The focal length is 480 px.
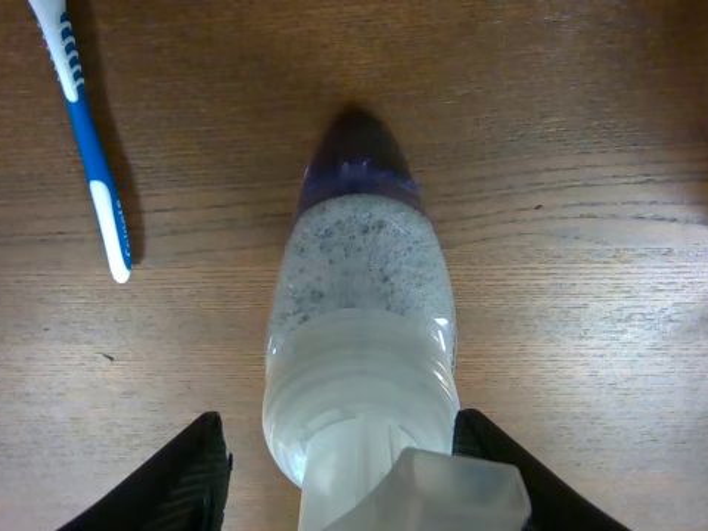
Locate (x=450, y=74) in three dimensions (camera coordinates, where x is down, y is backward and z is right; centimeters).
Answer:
(-7.3, -18.3, 3.7)

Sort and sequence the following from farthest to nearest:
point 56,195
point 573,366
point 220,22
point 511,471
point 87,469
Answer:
point 87,469, point 573,366, point 56,195, point 220,22, point 511,471

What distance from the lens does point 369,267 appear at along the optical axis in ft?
0.39

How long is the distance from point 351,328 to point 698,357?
224 millimetres

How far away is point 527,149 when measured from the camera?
19.6cm

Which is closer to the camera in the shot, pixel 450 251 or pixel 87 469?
pixel 450 251

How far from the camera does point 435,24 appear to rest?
175 millimetres

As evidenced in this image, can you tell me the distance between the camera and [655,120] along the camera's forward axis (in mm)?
190

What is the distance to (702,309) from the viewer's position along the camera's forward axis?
0.23 m

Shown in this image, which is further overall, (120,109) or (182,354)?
(182,354)

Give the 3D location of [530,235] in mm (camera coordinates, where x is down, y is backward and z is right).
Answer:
(-13, -213, 78)

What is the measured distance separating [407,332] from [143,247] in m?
0.15

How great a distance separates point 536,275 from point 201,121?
0.530 ft

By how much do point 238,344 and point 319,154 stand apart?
0.11m

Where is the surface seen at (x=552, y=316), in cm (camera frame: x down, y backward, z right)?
(2.5, -23.3, 9.6)

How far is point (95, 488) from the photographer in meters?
0.29

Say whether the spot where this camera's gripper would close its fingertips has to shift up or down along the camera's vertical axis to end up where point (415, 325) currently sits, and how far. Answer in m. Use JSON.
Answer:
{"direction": "up", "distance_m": 0.020}

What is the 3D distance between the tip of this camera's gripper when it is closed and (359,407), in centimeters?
0.7

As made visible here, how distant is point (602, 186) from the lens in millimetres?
203

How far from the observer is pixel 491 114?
19.0cm

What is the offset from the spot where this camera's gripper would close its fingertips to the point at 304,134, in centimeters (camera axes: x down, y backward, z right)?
(-8.7, -9.9, -1.7)

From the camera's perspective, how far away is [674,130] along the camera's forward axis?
19.2 centimetres

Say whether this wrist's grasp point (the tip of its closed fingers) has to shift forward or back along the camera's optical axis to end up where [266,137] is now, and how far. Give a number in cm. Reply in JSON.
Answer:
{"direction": "forward", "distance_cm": 9.9}

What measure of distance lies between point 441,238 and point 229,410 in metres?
0.15

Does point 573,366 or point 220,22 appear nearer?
point 220,22

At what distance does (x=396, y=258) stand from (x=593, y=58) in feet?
0.41

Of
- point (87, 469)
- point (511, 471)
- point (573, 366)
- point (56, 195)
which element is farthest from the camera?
point (87, 469)
